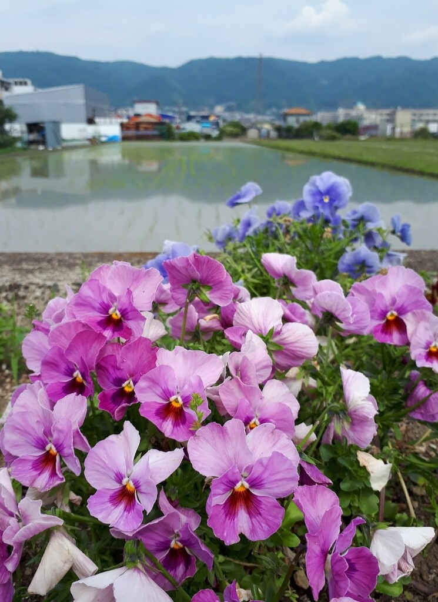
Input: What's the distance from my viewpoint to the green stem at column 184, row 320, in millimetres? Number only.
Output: 460
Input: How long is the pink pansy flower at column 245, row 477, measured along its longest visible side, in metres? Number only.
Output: 0.061
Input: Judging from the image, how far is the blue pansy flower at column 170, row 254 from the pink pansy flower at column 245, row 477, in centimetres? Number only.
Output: 27.2
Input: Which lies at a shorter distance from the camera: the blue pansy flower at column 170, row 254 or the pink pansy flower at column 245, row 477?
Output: pink pansy flower
